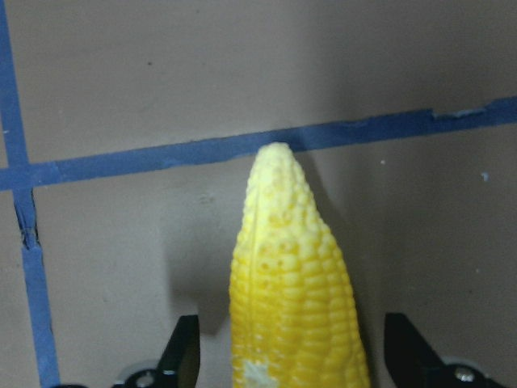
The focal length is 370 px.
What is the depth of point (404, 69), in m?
0.15
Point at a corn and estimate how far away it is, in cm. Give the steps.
Pixel: (296, 339)
Endpoints: (231, 268), (343, 264)
Span in the image = sqrt((343 - 231)**2 + (268 - 264)**2) = 112 px
Real span ~ 3.9 cm
Distance from the camera = focal length * real span / span in the image = 370 * 3.9 / 112 = 12.9 cm
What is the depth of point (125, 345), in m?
0.16
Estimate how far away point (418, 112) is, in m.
0.15
